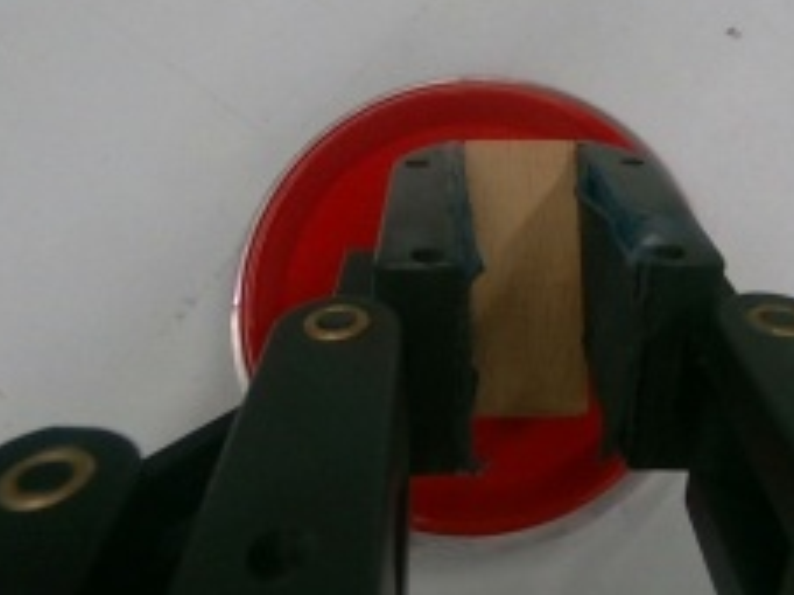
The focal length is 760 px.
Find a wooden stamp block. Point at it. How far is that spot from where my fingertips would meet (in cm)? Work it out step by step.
Where the fingertips would meet: at (513, 226), depth: about 10.8 cm
Wooden stamp block: at (529, 278), depth: about 10.1 cm
Ahead = object depth - fingertip depth = 10.1 - 10.8 = -0.7 cm
Right of the fingertips: about 0.2 cm
Down from the fingertips: about 0.7 cm
Straight-line distance = sqrt(ahead^2 + right^2 + down^2) = sqrt((-0.7)^2 + 0.2^2 + 0.7^2) = 1.0 cm
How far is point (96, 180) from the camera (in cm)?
15.1
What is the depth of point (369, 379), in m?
0.068
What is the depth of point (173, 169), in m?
0.151
